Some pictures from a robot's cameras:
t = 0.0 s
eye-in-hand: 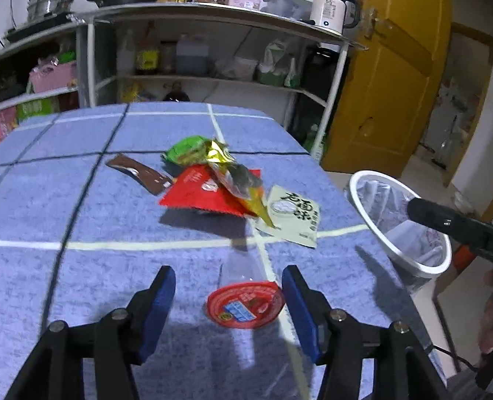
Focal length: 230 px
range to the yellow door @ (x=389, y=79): 92.5 centimeters
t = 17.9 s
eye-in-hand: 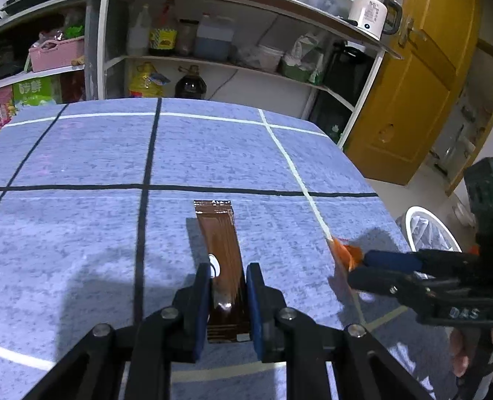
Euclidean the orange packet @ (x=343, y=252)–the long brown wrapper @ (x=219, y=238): 12.5 centimeters
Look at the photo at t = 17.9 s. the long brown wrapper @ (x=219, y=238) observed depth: 13.3 centimeters
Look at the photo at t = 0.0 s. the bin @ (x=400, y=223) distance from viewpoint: 40.6 centimeters
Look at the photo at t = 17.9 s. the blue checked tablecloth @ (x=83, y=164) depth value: 18.6 centimeters
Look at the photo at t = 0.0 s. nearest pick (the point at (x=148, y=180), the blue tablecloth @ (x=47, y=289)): the blue tablecloth @ (x=47, y=289)
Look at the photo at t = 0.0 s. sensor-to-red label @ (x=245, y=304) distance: 11.4 centimeters
